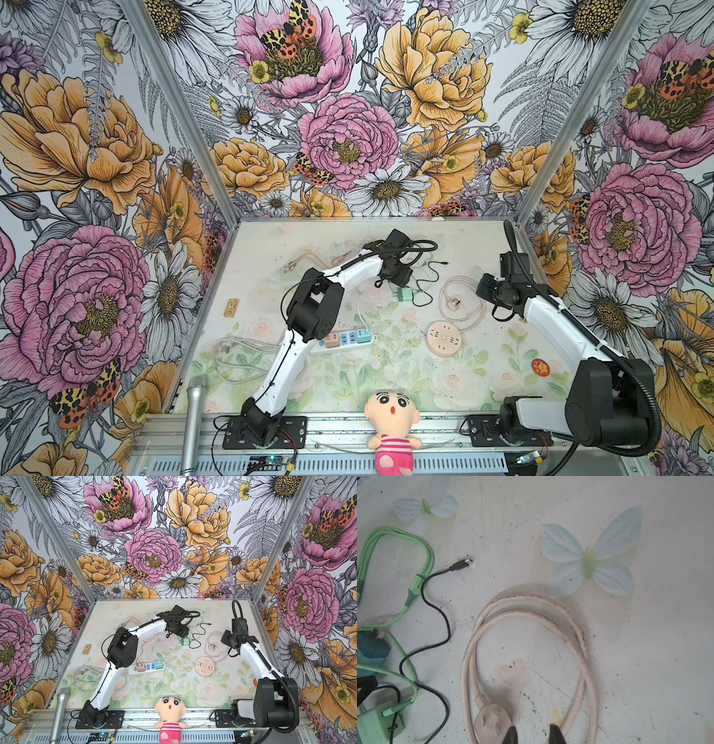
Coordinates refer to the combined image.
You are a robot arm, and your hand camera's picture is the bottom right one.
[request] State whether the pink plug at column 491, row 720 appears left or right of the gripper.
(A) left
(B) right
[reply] A
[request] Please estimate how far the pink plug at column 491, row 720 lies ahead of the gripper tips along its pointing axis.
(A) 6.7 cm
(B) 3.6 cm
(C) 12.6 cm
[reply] A
